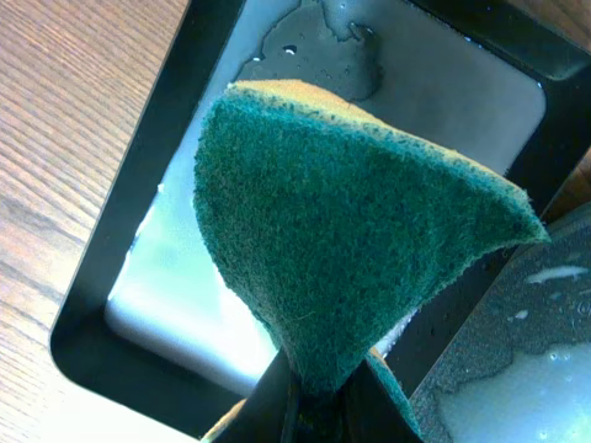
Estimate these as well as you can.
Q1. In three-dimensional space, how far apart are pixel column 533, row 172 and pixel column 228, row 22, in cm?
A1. It comes to 17.8 cm.

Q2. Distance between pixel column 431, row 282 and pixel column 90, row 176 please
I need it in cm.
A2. About 22.4 cm.

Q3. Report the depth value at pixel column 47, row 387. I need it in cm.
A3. Close to 27.8 cm.

